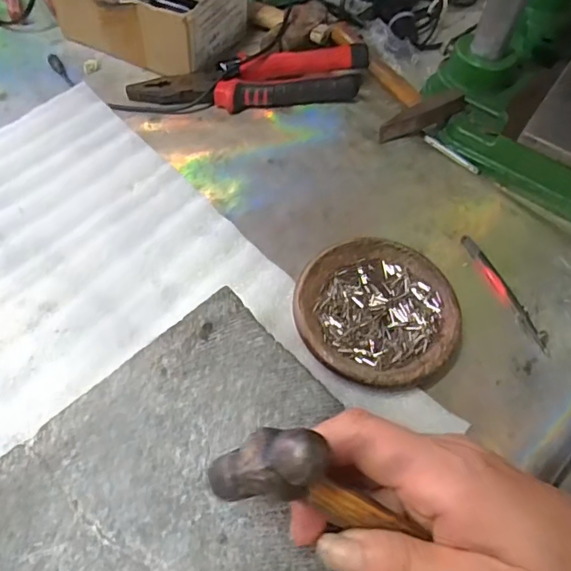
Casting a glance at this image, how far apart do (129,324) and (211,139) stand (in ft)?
0.642

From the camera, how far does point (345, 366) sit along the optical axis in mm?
322

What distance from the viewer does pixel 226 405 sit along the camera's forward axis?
26.0 centimetres

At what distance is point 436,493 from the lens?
174 millimetres

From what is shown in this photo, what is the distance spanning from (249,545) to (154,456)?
0.196ft

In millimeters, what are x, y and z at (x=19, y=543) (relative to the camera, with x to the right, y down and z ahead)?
(-113, 110, 219)

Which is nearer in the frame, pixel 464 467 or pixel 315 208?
pixel 464 467

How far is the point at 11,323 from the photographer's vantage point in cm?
33.9

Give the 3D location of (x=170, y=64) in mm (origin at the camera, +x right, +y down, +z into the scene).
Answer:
(-109, -208, 486)

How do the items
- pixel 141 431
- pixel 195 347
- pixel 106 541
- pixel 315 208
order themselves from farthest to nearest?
pixel 315 208
pixel 195 347
pixel 141 431
pixel 106 541

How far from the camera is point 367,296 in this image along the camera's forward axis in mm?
366

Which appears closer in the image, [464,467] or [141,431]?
[464,467]

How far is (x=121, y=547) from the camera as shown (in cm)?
22.2

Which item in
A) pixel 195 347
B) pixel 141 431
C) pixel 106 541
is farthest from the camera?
pixel 195 347

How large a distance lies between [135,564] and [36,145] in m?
0.346

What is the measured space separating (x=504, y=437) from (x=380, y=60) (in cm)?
38.3

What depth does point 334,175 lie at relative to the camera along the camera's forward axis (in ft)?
1.446

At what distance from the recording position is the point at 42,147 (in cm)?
42.7

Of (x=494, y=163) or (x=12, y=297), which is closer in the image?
(x=12, y=297)

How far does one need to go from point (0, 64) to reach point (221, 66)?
0.215 metres

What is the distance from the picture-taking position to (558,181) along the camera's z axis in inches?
17.57

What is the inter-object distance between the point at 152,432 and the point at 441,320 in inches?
8.07

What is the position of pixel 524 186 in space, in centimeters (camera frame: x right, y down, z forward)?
(21.5, -8.9, 46.3)
